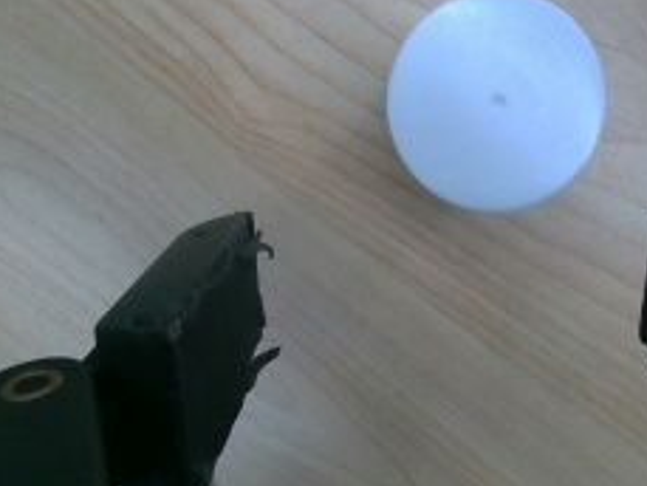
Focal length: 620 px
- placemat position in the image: not in frame
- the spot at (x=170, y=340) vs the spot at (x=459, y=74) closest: the spot at (x=170, y=340)
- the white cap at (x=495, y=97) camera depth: 10.6 cm
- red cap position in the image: not in view
